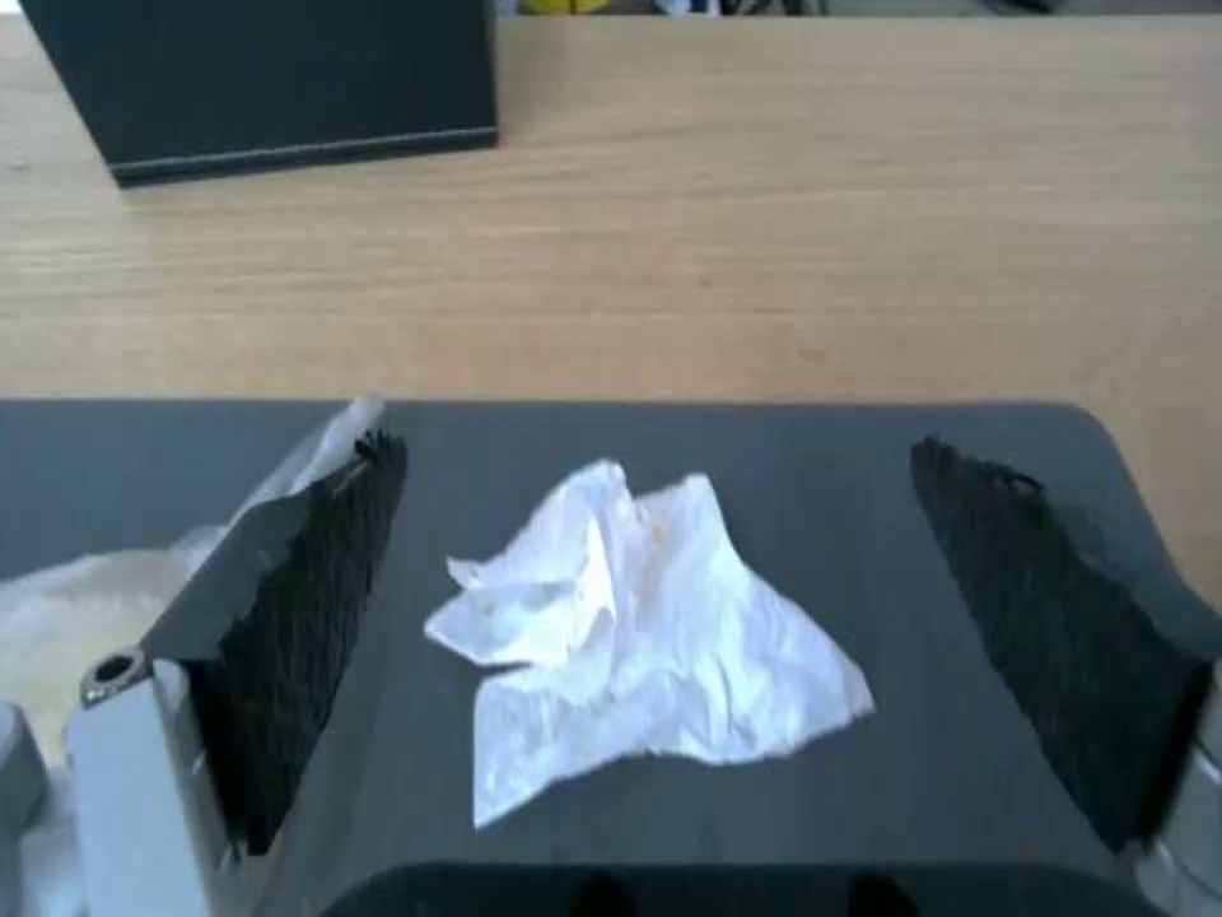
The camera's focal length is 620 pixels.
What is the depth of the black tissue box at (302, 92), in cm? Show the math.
True size ≈ 19.9 cm
Edge pixels: (68, 92), (495, 92)
Size in the image = 495 − 68 = 427 px
Depth = focal length × true size ÷ size in the image = 620 × 19.9 ÷ 427 = 28.9 cm
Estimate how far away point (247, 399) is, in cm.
25.1
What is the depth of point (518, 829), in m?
0.171
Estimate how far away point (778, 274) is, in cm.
29.3
